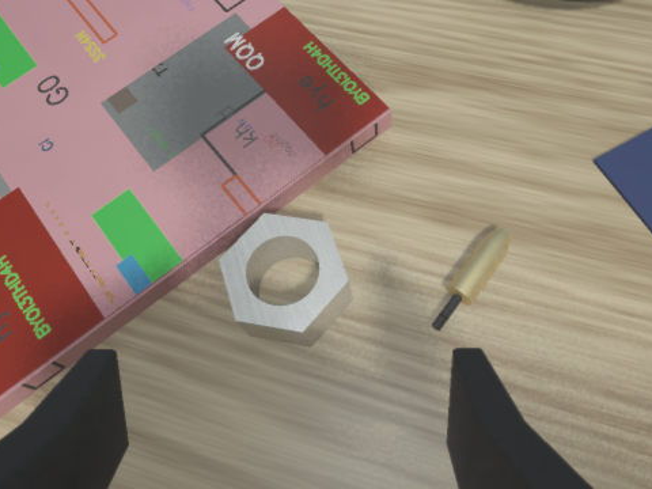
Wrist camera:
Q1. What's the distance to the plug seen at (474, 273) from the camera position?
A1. 21.3 centimetres or so.

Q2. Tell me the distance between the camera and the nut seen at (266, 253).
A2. I'd say 22.3 centimetres.

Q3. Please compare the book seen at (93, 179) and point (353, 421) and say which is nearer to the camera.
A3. Point (353, 421) is the nearer one.

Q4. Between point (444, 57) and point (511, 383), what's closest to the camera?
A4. Point (511, 383) is closer to the camera.

